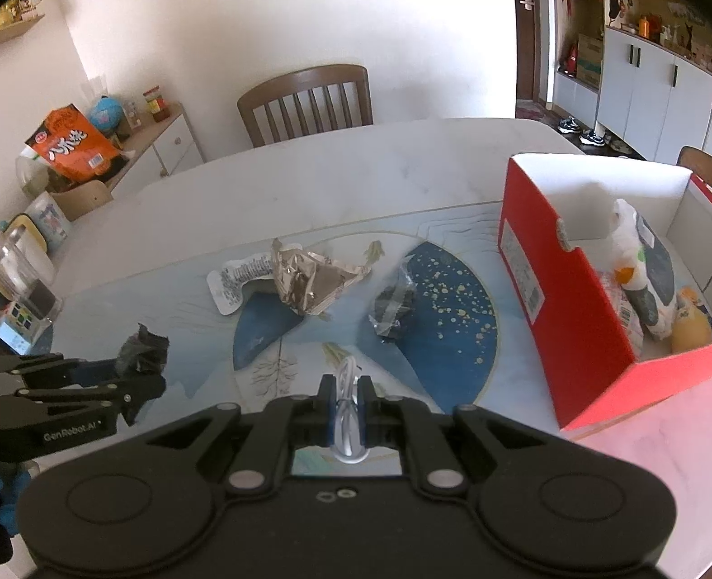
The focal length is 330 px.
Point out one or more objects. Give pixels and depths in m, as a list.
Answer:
- red box [581, 303]: 0.179 m
- dark crinkled packet [393, 306]: 0.259 m
- low white cabinet [174, 140]: 0.964 m
- wooden chair [309, 102]: 1.069 m
- patterned mat [445, 310]: 0.298 m
- crumpled silver foil wrapper [309, 279]: 0.289 m

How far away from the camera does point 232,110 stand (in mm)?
1077

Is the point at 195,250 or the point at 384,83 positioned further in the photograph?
the point at 384,83

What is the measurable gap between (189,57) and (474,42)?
1025 mm

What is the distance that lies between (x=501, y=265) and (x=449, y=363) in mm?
126

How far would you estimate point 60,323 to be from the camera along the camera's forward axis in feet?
1.26

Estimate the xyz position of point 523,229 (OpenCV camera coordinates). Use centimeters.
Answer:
(14.4, -5.3, 26.2)

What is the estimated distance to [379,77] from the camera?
3.449 feet

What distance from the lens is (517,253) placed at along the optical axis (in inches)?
11.18

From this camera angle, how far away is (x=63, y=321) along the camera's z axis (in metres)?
0.39

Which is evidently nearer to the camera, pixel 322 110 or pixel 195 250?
pixel 195 250

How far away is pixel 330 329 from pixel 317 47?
1.09 m

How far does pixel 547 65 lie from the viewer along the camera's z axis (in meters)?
2.07

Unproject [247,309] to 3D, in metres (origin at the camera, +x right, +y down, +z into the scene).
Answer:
(-0.111, 0.020, 0.334)

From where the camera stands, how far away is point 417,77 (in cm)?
105.2

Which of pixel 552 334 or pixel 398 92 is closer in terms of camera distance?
pixel 552 334

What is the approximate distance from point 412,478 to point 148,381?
21.1cm

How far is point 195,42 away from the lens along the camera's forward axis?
33.43 inches
